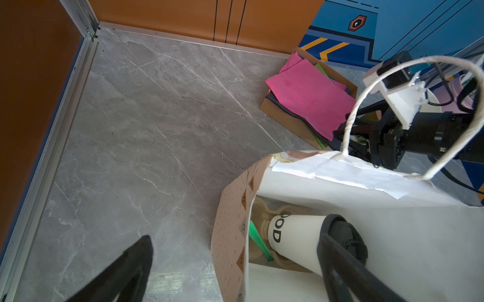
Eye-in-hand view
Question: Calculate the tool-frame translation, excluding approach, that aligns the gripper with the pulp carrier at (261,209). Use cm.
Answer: To center the pulp carrier at (261,209) on the tool axis, the gripper moves 5.5 centimetres right and 17.1 centimetres down.

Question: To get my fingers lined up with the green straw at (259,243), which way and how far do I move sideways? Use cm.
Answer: In the left-right direction, the green straw at (259,243) is displaced from the claw by 4.4 centimetres right.

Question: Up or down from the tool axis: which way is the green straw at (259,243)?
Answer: In the gripper's own frame, pointing straight at the green straw at (259,243) requires the gripper to move down.

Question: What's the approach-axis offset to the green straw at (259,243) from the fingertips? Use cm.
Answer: Depth-wise, along the approach, the green straw at (259,243) lies in front of the fingers by 13.7 centimetres.

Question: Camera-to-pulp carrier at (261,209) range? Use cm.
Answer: The camera sees the pulp carrier at (261,209) at a depth of 34.3 centimetres.

